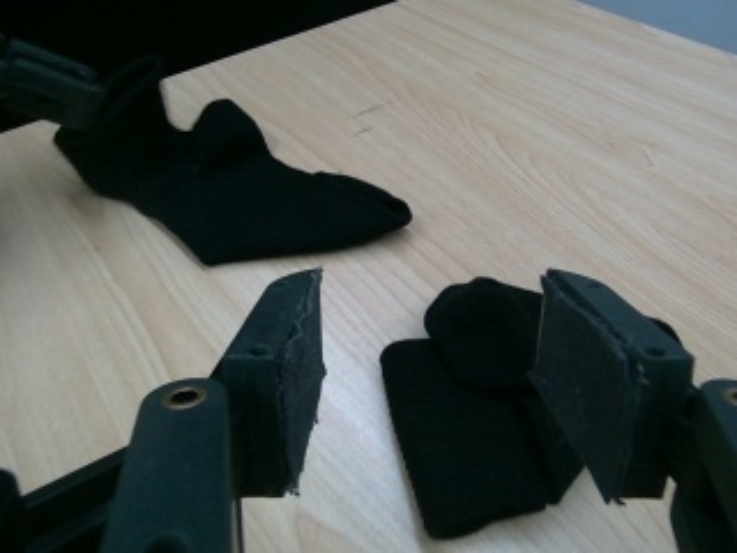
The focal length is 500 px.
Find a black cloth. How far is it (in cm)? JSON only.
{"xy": [489, 455], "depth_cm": 17.5}
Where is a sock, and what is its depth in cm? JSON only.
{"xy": [245, 208], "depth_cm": 28.9}
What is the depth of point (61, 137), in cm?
28.1
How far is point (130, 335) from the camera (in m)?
0.235
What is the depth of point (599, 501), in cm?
18.1
